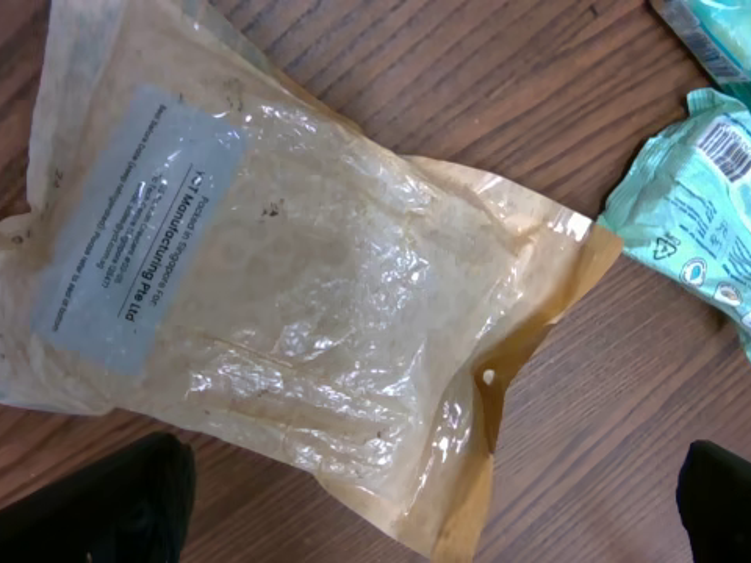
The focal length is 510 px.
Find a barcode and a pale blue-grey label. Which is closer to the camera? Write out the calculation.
Barcode: pixel (723, 146), depth ≈ 20.1 cm
Pale blue-grey label: pixel (160, 174), depth ≈ 14.1 cm
Comparison: 14.1 < 20.1
Closer to the camera: pale blue-grey label
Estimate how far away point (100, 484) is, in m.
0.073
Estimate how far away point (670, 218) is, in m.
0.202
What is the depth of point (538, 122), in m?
0.202
